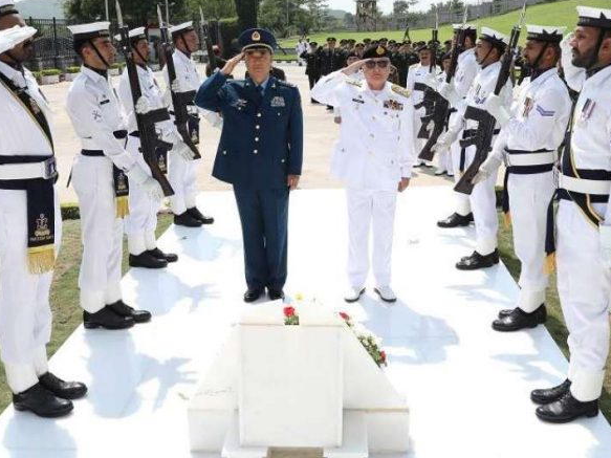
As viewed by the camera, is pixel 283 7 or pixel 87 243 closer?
pixel 87 243

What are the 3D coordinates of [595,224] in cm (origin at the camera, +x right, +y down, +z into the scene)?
(147, -2, 372)

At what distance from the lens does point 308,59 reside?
73.3 ft

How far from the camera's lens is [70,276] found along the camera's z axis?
6.52 metres

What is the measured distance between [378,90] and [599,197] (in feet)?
6.93

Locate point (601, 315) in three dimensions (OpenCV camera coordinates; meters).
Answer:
(1.53, 0.45, 3.79)

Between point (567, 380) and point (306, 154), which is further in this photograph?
point (306, 154)

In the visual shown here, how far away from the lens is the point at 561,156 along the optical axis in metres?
3.97

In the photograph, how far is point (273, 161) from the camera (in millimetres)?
5413

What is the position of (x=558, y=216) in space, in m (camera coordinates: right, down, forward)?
(1.36, -0.07, 3.95)

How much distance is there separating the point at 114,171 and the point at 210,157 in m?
7.33

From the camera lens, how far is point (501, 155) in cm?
546

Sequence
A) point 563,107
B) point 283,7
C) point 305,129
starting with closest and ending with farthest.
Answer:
point 563,107, point 305,129, point 283,7

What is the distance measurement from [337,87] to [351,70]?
0.16 meters

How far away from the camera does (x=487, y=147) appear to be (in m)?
5.74

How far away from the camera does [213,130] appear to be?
50.1ft

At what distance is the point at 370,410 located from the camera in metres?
3.56

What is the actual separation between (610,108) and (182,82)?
16.0 ft

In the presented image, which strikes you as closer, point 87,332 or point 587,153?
point 587,153

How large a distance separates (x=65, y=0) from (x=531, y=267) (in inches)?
2614

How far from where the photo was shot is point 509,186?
5.11 meters

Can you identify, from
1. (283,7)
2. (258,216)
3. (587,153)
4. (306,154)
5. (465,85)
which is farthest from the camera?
(283,7)

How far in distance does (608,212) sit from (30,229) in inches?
117
